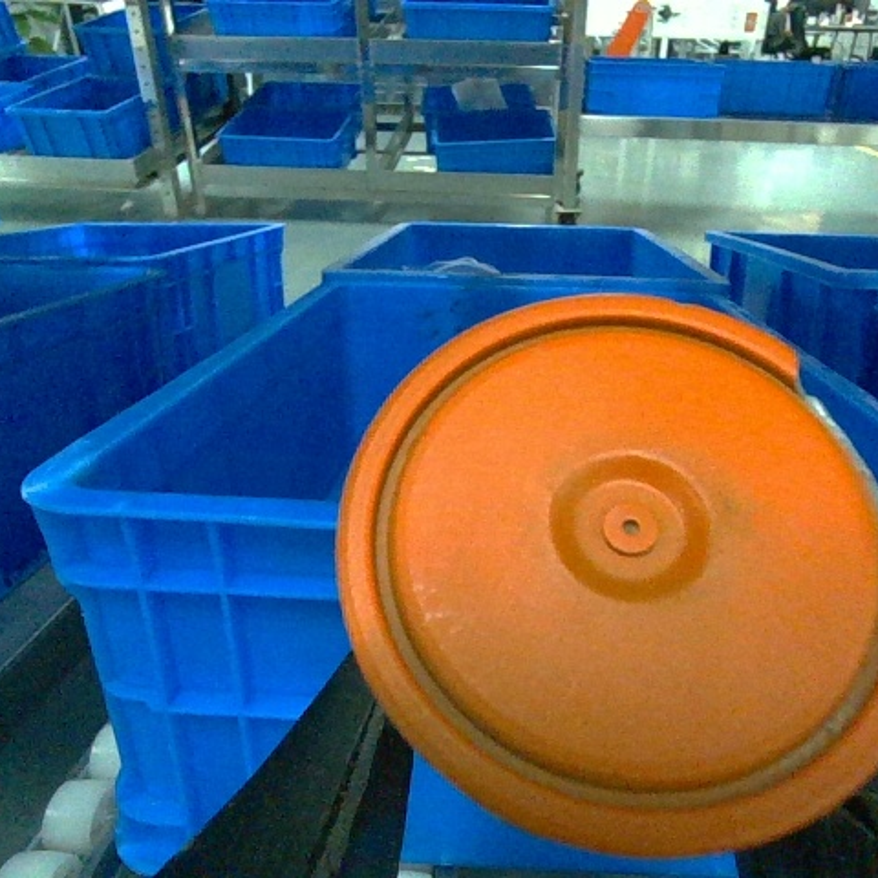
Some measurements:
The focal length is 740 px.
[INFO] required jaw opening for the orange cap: 47 mm
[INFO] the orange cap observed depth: 64 mm
